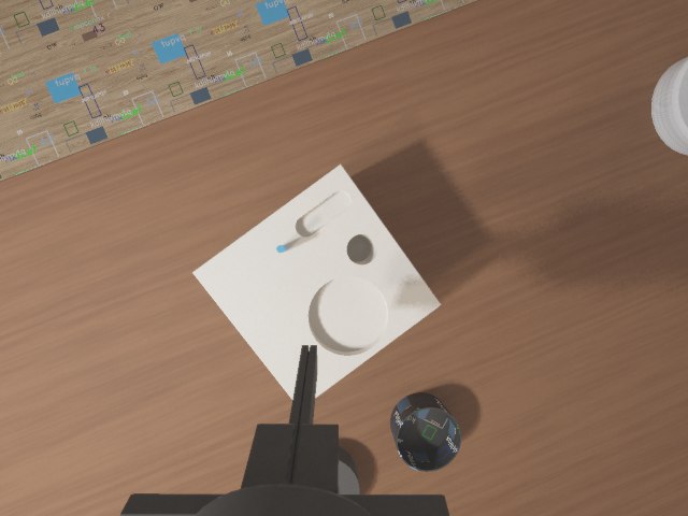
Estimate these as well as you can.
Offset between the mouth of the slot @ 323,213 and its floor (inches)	0.2
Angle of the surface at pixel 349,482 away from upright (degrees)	89
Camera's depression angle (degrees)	85
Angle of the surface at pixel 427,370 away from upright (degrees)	90
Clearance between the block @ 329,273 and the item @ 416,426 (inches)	3.0
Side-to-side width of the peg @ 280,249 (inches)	0.2
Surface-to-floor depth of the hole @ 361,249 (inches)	1.1
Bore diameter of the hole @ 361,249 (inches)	0.8
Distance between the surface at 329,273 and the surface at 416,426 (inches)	7.1
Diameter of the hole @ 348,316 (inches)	2.1
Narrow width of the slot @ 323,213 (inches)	0.5
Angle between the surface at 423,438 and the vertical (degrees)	90
